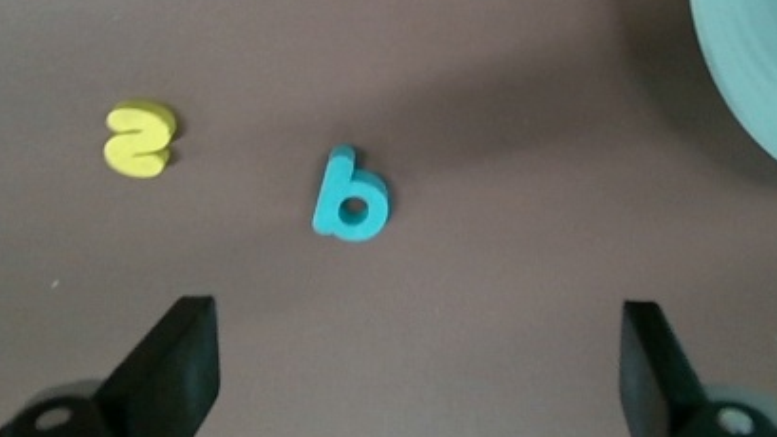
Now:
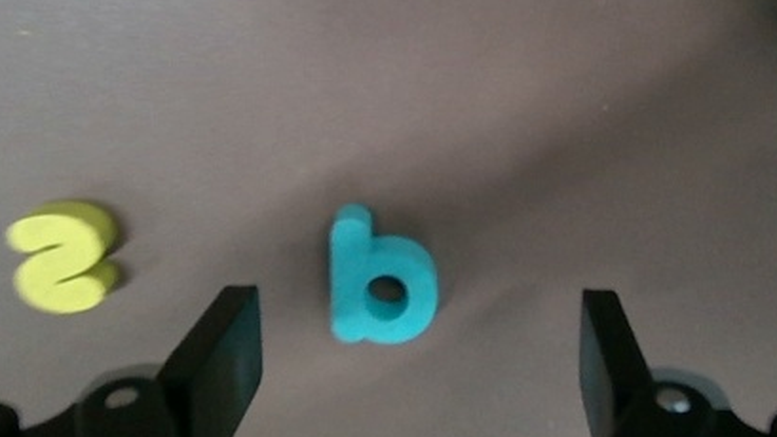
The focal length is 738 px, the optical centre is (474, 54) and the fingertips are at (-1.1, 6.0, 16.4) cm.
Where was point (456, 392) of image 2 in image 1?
[384, 280]
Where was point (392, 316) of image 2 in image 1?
[355, 223]
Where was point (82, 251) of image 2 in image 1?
[154, 138]
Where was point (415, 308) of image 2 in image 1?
[371, 221]
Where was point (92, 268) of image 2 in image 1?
[158, 150]
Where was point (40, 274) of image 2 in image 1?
[124, 148]
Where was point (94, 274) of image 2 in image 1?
[158, 154]
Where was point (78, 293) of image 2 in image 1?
[146, 165]
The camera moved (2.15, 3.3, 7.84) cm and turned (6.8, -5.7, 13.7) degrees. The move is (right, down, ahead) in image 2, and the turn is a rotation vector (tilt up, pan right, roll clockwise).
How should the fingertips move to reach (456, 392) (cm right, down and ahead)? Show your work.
Match in image 1: (384, 280)
Lens distortion: small
Without the rotation = (384, 280) rotated by (-6.8, 5.7, -13.7) degrees = (524, 385)
Disparity in x = 524 - 456 = 68 px
Pixels from centre = 524 - 474 = 50 px
Depth = (focal length * move right - pixels from centre * move ahead) / disparity = (738 * 2.15 - 50 * 7.84) / 68 = (1586.7 - 392) / 68 = 1194.7 / 68 = 17.6 cm
Right of the camera = (x - centre x) * depth / focal length = (456 - 474) * 17.6 / 738 = -0.4 cm
Down from the camera = (y - centre y) * depth / focal length = (392 - 54) * 17.6 / 738 = 8.1 cm
From the fingertips = (right, down, depth) - fingertips = (-0.4, 8.1, 17.6) - (-1.1, 6.0, 16.4) = (0.7, 2.1, 1.2) cm
Would the fingertips close on that exact spot? no
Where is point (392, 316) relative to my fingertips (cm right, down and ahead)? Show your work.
Match in image 1: (355, 223)
Lens distortion: small
Without the rotation = (355, 223) rotated by (-6.8, 5.7, -13.7) degrees = (481, 331)
Disparity in x = 481 - 392 = 89 px
Pixels from centre = 481 - 474 = 7 px
Depth = (focal length * move right - pixels from centre * move ahead) / disparity = (738 * 2.15 - 7 * 7.84) / 89 = (1586.7 - 54.88) / 89 = 1531.82 / 89 = 17.2 cm
Right of the camera = (x - centre x) * depth / focal length = (392 - 474) * 17.2 / 738 = -1.9 cm
Down from the camera = (y - centre y) * depth / focal length = (316 - 54) * 17.2 / 738 = 6.1 cm
From the fingertips = (right, down, depth) - fingertips = (-1.9, 6.1, 17.2) - (-1.1, 6.0, 16.4) = (-0.8, 0.1, 0.8) cm
Would the fingertips close on that exact spot? maybe
